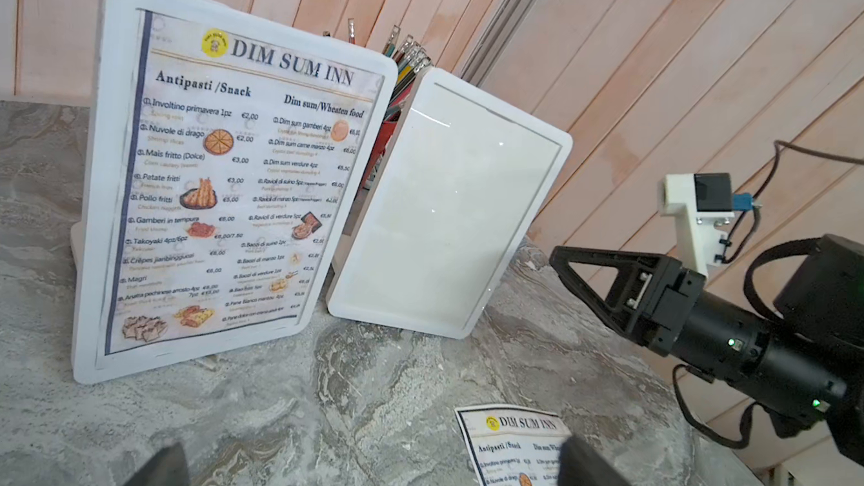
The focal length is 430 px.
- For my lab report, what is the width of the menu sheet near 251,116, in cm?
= 13.2
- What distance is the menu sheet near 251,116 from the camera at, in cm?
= 23.8
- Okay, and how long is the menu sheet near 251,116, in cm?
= 18.8
